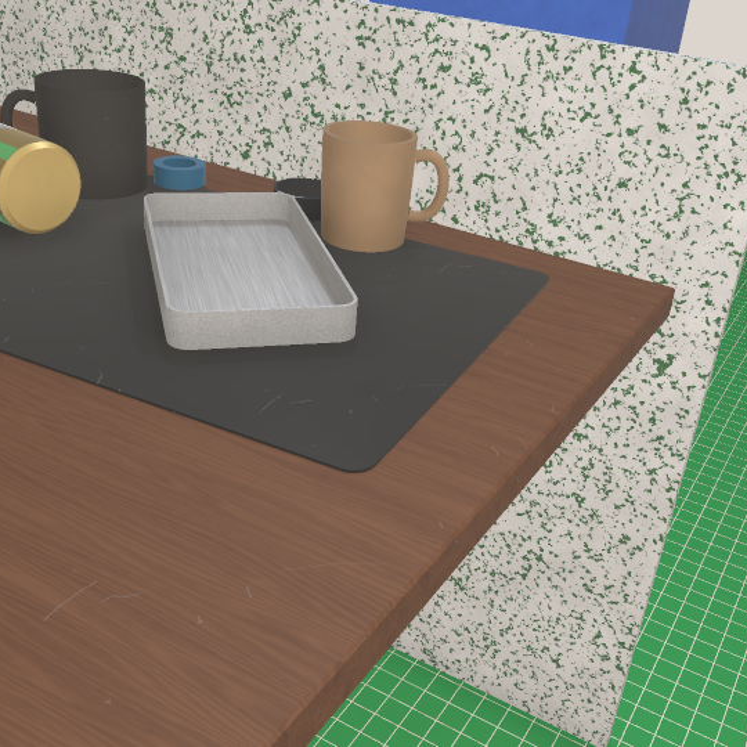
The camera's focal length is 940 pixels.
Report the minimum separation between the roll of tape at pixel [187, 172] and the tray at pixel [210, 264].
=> about 9.0 cm
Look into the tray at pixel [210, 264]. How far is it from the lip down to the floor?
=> about 2.4 cm
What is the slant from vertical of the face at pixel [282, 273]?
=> about 90°
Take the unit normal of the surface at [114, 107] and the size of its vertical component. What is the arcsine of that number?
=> about 0°
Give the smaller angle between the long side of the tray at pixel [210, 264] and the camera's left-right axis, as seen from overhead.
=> about 74°
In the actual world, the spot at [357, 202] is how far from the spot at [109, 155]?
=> about 23.7 cm
